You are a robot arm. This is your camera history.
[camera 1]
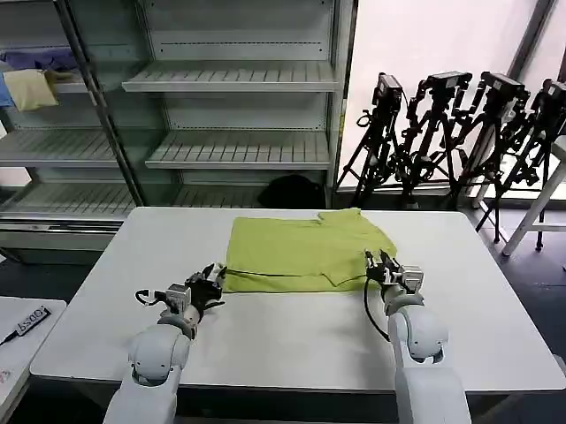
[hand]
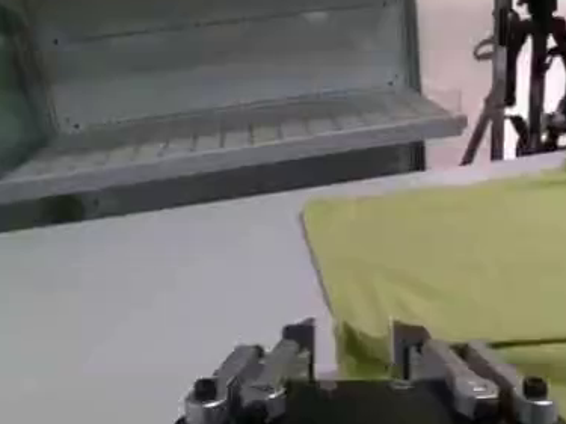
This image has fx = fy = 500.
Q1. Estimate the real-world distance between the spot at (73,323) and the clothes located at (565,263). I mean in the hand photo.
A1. 1 ft.

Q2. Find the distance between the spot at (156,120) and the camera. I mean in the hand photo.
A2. 4 ft.

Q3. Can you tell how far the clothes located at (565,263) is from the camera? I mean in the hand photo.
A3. 1 ft.

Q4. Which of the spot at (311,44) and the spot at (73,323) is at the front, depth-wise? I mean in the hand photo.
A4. The spot at (73,323).

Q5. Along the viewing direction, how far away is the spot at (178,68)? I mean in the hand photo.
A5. 4 ft.

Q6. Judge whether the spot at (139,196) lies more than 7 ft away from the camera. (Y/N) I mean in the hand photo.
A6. N.

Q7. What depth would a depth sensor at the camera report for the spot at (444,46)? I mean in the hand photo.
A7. 4 ft.

